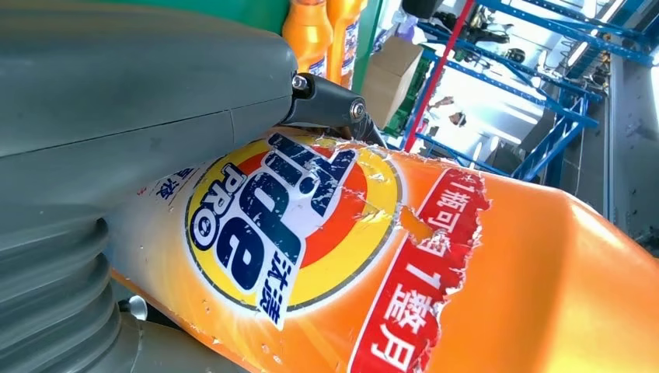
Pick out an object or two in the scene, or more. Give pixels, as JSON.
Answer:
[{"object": "bottle", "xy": [403, 272]}]

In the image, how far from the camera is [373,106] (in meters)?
1.07
